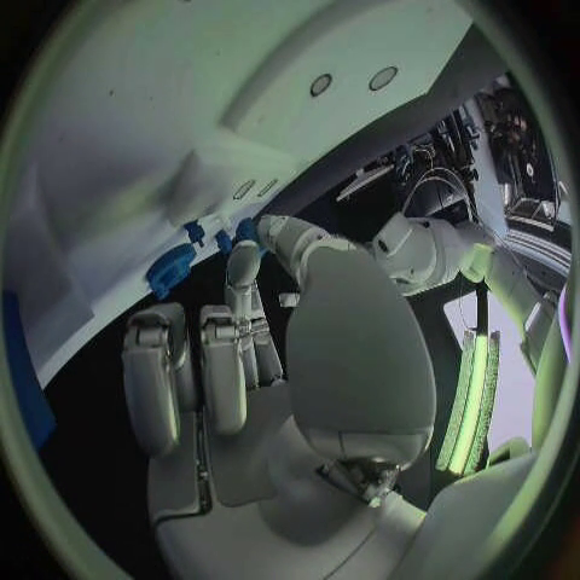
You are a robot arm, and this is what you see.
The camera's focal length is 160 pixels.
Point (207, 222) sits 149mm from the camera.
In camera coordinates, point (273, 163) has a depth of 114mm.
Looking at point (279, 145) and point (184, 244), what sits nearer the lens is point (279, 145).
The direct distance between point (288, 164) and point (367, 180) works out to 1353mm.
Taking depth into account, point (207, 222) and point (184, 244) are 30mm apart.
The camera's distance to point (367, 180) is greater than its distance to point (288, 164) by 994mm.
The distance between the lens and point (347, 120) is 102mm.
